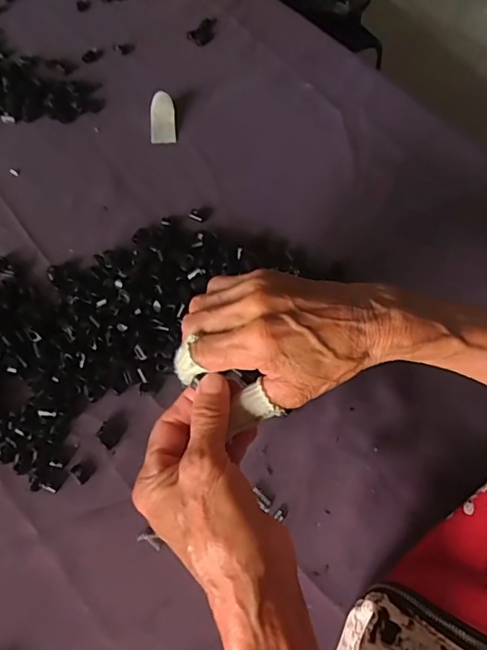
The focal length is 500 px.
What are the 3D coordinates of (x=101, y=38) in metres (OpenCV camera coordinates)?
(-0.173, -0.349, 0.616)

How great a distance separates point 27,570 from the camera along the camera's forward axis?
1.116 ft

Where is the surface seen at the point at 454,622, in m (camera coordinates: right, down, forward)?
(0.124, 0.174, 0.293)

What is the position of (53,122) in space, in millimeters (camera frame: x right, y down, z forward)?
(-205, -219, 546)

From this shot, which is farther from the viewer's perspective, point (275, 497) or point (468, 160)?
point (468, 160)

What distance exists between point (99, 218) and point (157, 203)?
59mm

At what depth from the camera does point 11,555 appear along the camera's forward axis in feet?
1.13

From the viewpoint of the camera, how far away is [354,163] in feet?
1.82

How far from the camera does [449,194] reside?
1.768ft

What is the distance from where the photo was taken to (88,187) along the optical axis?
51.1cm

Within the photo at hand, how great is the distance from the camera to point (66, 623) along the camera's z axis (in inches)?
12.90

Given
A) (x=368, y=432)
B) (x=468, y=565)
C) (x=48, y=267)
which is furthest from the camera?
(x=48, y=267)

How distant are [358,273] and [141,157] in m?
0.26

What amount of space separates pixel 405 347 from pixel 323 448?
0.460 feet

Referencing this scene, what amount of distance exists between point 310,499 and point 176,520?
6.10 inches

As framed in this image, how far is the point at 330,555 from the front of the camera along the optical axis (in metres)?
0.36

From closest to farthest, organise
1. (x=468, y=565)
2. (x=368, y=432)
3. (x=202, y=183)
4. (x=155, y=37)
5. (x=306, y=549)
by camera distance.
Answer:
(x=468, y=565), (x=306, y=549), (x=368, y=432), (x=202, y=183), (x=155, y=37)

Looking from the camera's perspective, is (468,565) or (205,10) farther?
(205,10)

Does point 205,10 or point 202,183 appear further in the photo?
point 205,10

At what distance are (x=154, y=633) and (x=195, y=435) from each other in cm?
15.9

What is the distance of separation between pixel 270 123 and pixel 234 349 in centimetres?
36.2

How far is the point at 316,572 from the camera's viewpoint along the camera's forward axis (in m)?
0.35

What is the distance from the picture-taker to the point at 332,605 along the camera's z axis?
1.116 feet
